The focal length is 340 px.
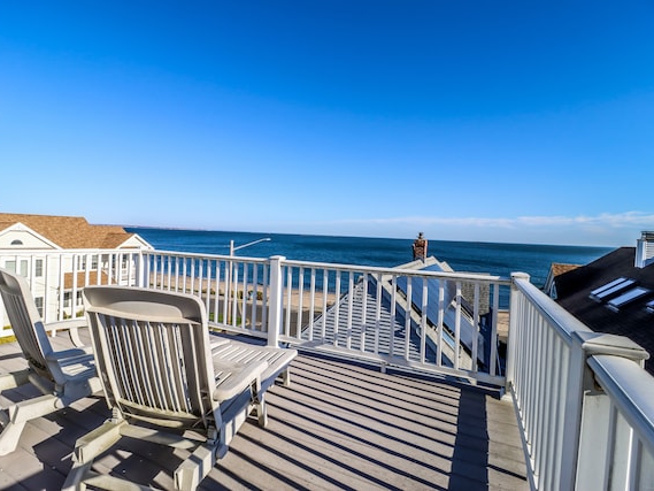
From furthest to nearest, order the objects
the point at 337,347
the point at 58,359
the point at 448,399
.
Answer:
1. the point at 337,347
2. the point at 448,399
3. the point at 58,359

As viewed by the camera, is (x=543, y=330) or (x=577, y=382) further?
(x=543, y=330)

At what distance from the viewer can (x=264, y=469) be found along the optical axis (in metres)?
1.82

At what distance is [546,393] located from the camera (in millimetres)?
1512

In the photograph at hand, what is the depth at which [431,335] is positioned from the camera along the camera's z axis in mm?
4224

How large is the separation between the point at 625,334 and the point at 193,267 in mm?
9347

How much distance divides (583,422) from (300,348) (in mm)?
2990

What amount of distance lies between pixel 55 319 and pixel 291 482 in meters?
4.04

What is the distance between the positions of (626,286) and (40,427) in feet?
44.9

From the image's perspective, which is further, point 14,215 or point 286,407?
point 14,215

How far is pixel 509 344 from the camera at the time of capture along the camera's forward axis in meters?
2.81

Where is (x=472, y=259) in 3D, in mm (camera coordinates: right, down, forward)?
(18501, 1772, 43483)

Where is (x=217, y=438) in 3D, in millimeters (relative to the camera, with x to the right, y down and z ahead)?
(-558, 981, 1684)

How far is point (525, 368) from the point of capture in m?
2.19

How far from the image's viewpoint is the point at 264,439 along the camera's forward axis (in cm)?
207

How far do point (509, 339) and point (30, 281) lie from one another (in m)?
4.86

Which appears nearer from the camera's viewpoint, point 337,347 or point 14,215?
point 337,347

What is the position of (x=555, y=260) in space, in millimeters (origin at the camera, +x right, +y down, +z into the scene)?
(31161, 2058, 47090)

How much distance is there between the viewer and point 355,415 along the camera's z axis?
95.9 inches

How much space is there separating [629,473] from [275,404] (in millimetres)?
2202

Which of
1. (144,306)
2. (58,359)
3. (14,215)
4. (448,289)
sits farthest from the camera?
(14,215)

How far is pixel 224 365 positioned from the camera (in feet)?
6.45

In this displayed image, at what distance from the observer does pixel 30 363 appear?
2.15 metres
